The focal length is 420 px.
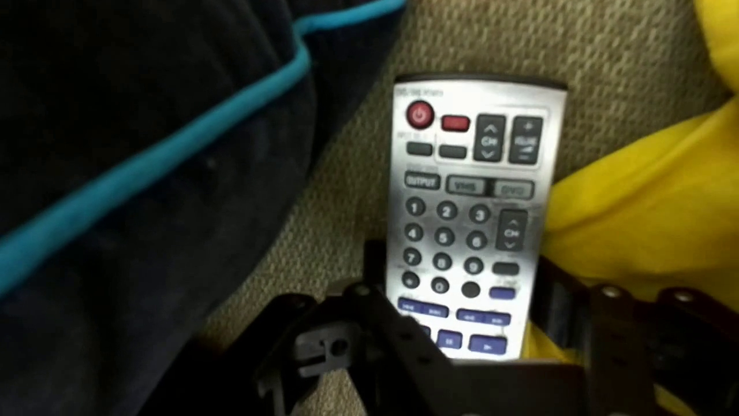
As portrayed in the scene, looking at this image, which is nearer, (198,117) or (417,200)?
(198,117)

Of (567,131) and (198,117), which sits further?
(567,131)

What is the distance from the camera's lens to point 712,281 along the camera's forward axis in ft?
0.440

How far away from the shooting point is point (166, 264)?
64 mm

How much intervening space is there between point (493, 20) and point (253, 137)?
0.297 ft

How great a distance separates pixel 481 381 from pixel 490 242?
0.058 metres

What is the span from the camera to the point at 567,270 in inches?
5.82

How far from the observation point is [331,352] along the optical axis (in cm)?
11.8

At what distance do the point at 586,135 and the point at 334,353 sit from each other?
0.340ft

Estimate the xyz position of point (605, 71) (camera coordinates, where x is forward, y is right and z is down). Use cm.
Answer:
(12.9, 7.1, -4.3)

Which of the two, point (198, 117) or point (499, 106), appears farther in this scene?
point (499, 106)

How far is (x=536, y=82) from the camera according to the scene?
0.395ft

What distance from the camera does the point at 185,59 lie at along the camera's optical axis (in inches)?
2.48

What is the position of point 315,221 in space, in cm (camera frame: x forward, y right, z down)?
(16.2, -2.2, 0.4)

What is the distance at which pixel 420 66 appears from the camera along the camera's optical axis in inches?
5.37

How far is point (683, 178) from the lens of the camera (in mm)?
130

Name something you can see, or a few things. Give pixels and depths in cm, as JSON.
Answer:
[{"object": "grey remote", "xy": [470, 225], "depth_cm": 13.6}, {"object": "turquoise-piped navy cushion", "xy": [190, 214], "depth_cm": 6.6}]

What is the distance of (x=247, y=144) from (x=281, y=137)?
1.2 centimetres
